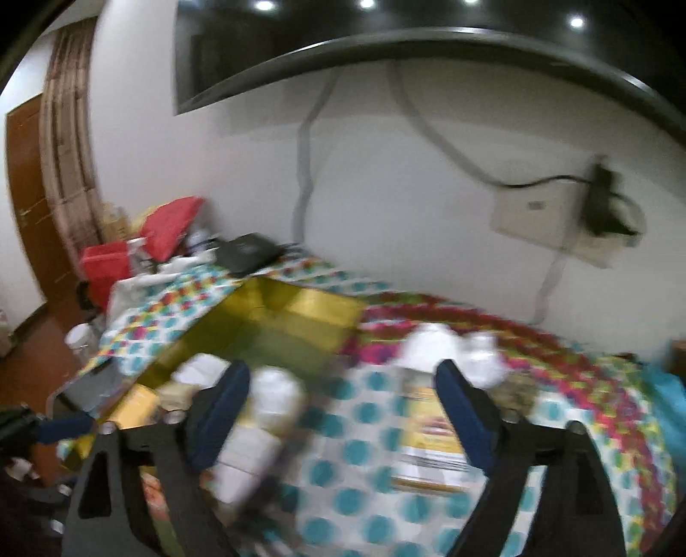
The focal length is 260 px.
What's the distance from my viewpoint to the point at (481, 480)?
1. 72.0 centimetres 2. 154.3 centimetres 3. 15.7 centimetres 4. 33.6 centimetres

3. 15.7 centimetres

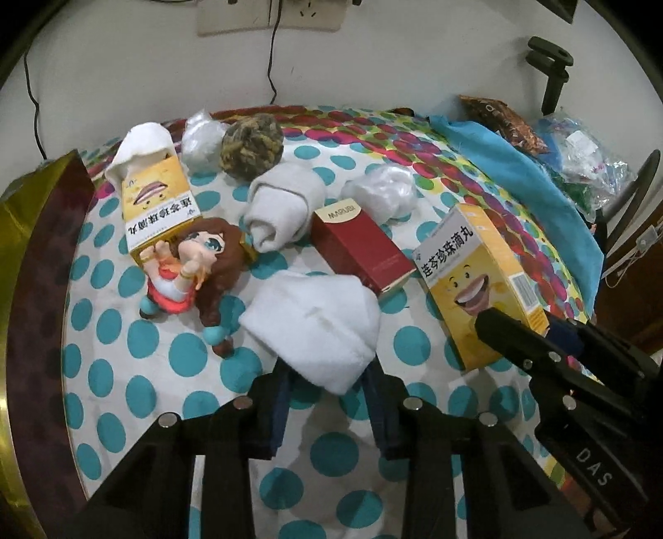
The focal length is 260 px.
What's the distance from my viewpoint to the point at (372, 210)?
1. 7.7 centimetres 2. 15.9 centimetres 3. 3.8 centimetres 4. 1.8 centimetres

2. 15.9 centimetres

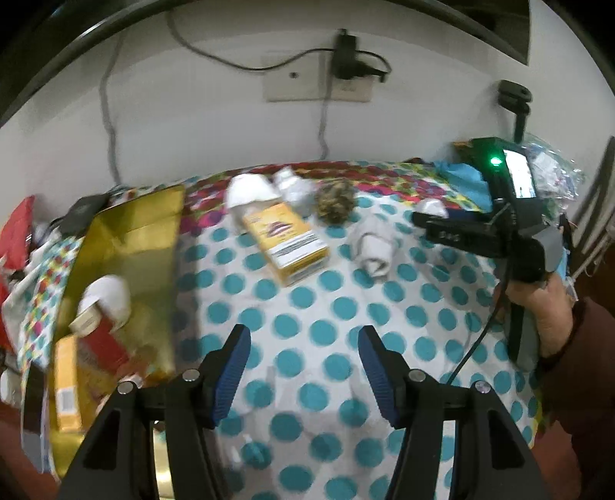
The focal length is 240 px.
What's the distance from my viewpoint to the point at (125, 360)?
1. 14.2 centimetres 2. 28.4 centimetres 3. 3.5 centimetres 4. 7.0 centimetres

1. 14.2 centimetres

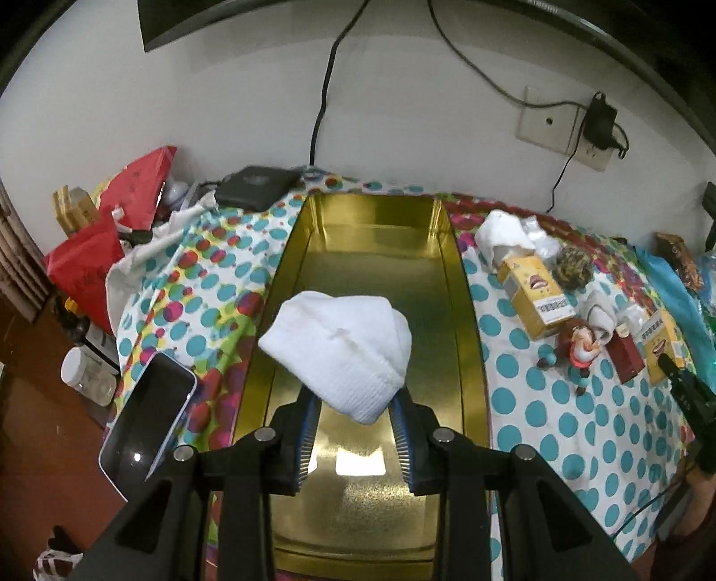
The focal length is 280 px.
What's the distance from my viewpoint to the point at (240, 141)?
1. 23.5 centimetres 2. 38.4 centimetres 3. 14.4 centimetres

2. 38.4 centimetres

